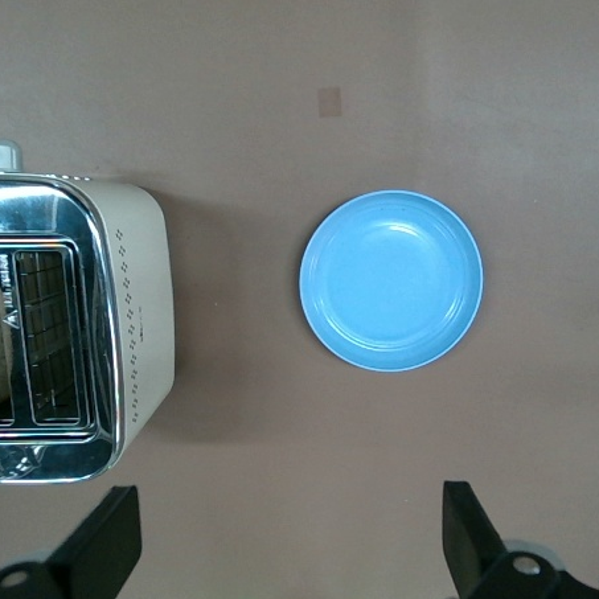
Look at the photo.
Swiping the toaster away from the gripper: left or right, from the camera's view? left
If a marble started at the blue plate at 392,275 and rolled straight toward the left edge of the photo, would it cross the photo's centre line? yes
